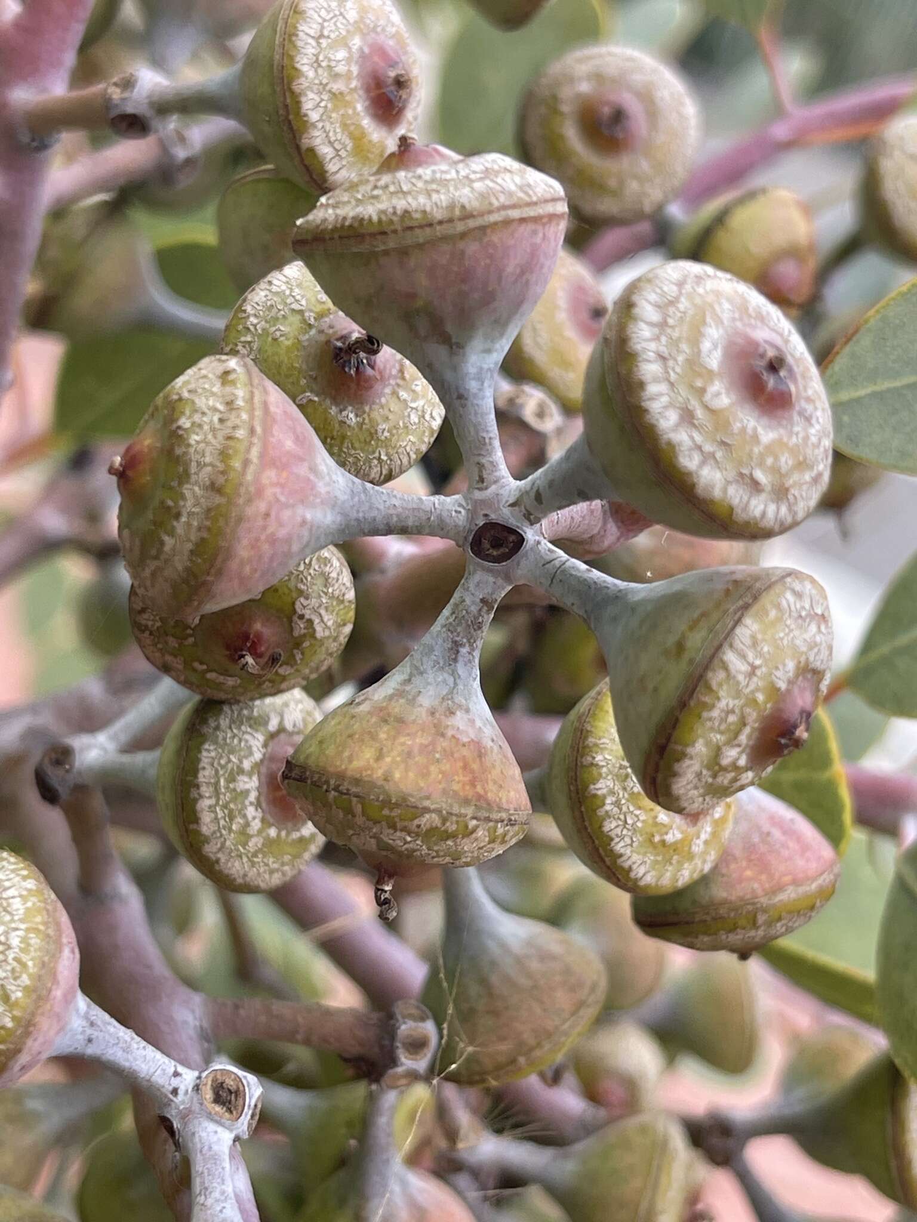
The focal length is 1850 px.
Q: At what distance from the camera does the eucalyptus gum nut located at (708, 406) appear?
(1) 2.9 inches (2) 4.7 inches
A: 2
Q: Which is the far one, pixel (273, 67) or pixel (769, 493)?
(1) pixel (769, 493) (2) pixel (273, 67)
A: 2
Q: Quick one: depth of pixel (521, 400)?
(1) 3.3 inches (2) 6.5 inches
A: 2
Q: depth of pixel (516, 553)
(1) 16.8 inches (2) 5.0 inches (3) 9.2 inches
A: 2
